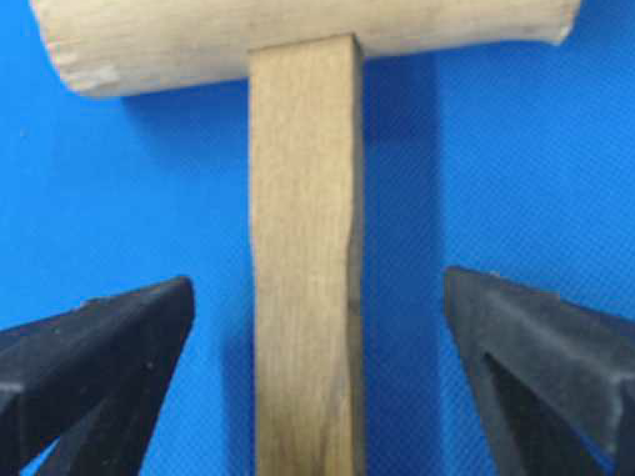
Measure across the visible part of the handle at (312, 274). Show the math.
Real size: about 1.7 cm
Edge pixels: (254, 275), (361, 274)
Apparent size = sqrt((361 - 254)^2 + (275 - 274)^2) = 107 px
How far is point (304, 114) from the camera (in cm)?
15.3
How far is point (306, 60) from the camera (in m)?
0.155
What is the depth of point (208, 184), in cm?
15.4
